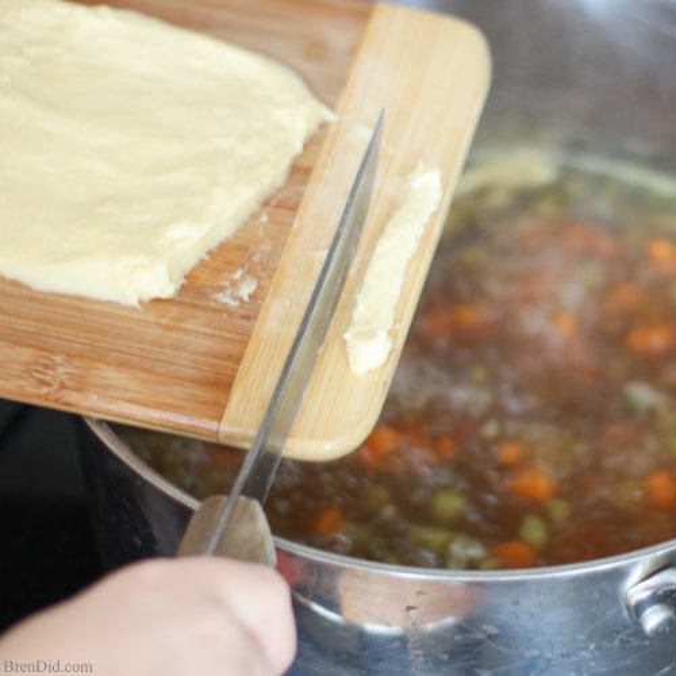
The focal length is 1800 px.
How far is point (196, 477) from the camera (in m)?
0.71
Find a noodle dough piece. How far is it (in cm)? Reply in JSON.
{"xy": [391, 272], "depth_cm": 62.3}
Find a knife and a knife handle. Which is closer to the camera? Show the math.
Knife: pixel (283, 408), depth: about 56.3 cm
Knife handle: pixel (235, 532), depth: about 50.8 cm
Compare the depths: 50.8 < 56.3
Closer to the camera: knife handle
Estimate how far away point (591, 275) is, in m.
0.84
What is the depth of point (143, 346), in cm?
60.1
